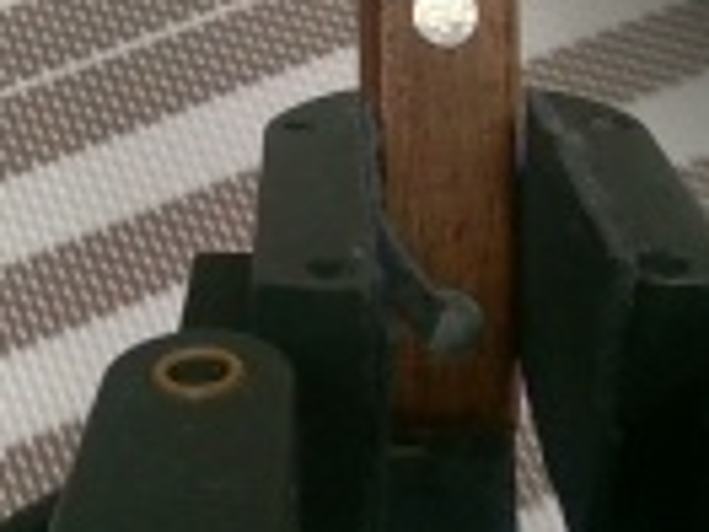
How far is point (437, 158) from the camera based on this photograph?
9.4cm

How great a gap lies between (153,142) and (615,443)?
0.321 feet

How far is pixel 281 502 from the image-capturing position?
0.206 ft

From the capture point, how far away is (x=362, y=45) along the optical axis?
0.096m

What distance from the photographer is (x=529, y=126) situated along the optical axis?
3.77 inches

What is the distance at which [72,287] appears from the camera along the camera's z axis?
0.157 m

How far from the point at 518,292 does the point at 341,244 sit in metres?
0.023

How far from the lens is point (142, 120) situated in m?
0.162

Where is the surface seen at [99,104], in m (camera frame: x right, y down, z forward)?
(-0.036, -0.023, 0.162)

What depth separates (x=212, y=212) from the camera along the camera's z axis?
160 mm

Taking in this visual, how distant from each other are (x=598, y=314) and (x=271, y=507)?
0.028m

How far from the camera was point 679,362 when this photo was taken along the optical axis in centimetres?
7.7

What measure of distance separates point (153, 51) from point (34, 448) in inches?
2.24

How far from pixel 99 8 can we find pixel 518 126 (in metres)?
0.090

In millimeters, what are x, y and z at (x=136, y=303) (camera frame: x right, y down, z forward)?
(-29, 5, 157)

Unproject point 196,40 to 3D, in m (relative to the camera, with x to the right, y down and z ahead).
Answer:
(-0.023, -0.032, 0.165)

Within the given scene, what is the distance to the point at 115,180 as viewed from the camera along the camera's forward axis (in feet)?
0.525

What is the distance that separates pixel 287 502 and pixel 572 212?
33 mm
